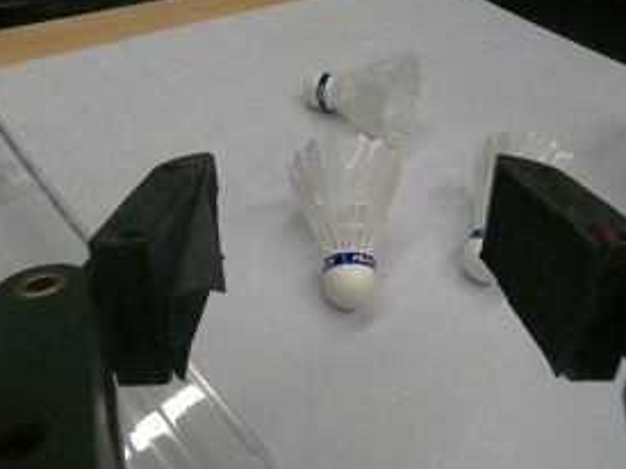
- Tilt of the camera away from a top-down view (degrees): 43 degrees
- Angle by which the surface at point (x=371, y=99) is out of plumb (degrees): 12 degrees
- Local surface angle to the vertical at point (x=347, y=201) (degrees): 54 degrees
